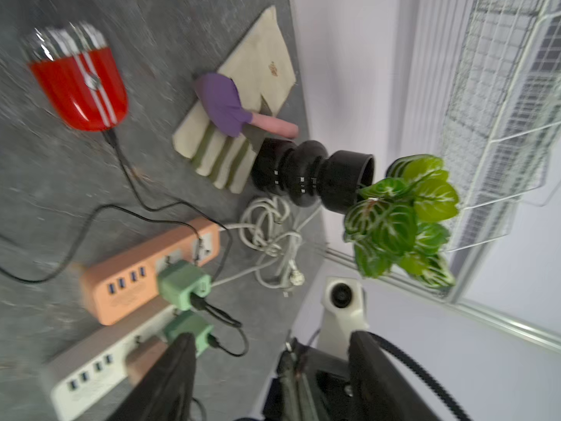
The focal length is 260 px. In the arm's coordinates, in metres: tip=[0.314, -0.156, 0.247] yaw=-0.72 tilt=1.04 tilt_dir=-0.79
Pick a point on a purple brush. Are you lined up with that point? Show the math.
Purple brush: pixel (224, 102)
Where the gripper would land, going straight down: (8, 189)
Offset right in the image ≈ 0.229 m
Offset up in the image ≈ 0.021 m
Image right, in the arm's axes = (cos(yaw), sin(yaw)) = (cos(-0.72), sin(-0.72)) = (0.752, -0.659)
Image up, in the arm's axes = (-sin(yaw), cos(yaw)) = (0.659, 0.752)
Move = offset right * image right + offset up * image up = 0.229 * (0.752, -0.659) + 0.021 * (0.659, 0.752) = (0.186, -0.135) m
Target = tip + move = (0.314, -0.156) + (0.186, -0.135) = (0.500, -0.291) m
Length of the move = sqrt(0.186^2 + (-0.135)^2) = 0.230 m
Lined up (within 0.02 m)? 0.230 >= 0.02, so no
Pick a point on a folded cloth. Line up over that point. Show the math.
Folded cloth: pixel (254, 82)
Where the gripper would land, going straight down: (8, 189)
Offset right in the image ≈ 0.294 m
Offset up in the image ≈ 0.037 m
Image right, in the arm's axes = (cos(yaw), sin(yaw)) = (cos(-0.72), sin(-0.72)) = (0.752, -0.659)
Image up, in the arm's axes = (-sin(yaw), cos(yaw)) = (0.659, 0.752)
Move = offset right * image right + offset up * image up = 0.294 * (0.752, -0.659) + 0.037 * (0.659, 0.752) = (0.245, -0.166) m
Target = tip + move = (0.314, -0.156) + (0.245, -0.166) = (0.559, -0.322) m
Length of the move = sqrt(0.245^2 + (-0.166)^2) = 0.296 m
Lined up to begin with (within 0.02 m)? 0.296 >= 0.02, so no
